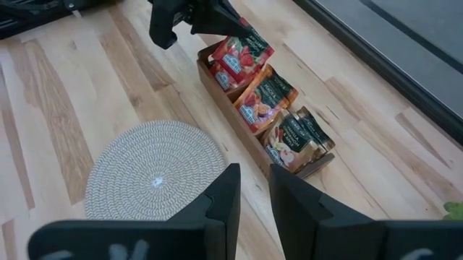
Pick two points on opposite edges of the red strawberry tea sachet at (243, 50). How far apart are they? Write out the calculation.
Physical span ≈ 7.0 cm
Edges: (226, 70), (258, 34)
Span in the image = √((258 − 226)² + (70 − 34)²) = 48 px
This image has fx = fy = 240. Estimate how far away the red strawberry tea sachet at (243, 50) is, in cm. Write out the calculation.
Distance = focal length × physical span ÷ span in the image = 240 × 7.0 ÷ 48 = 35.0 cm
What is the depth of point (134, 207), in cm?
31.6
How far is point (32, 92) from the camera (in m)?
0.410
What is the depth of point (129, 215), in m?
0.311
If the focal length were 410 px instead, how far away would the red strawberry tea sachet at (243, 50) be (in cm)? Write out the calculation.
Distance = focal length × physical span ÷ span in the image = 410 × 7.0 ÷ 48 = 59.8 cm
